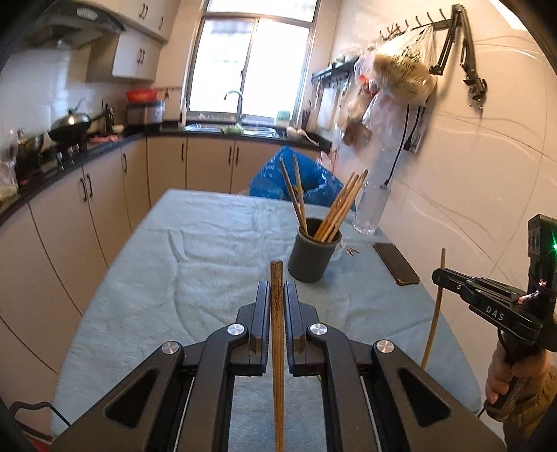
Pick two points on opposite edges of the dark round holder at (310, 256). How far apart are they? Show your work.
Real size: about 7.0 cm
Edge pixels: (295, 242), (329, 259)
Apparent size = sqrt((329 - 295)^2 + (259 - 242)^2) = 38 px
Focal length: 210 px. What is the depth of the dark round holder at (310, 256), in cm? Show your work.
Distance = focal length * real size / apparent size = 210 * 7.0 / 38 = 38.7 cm
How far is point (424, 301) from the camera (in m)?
0.39
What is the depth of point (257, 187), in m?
0.85
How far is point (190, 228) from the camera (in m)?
0.47
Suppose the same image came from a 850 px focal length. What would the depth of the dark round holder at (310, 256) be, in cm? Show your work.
Distance = focal length * real size / apparent size = 850 * 7.0 / 38 = 156.6 cm
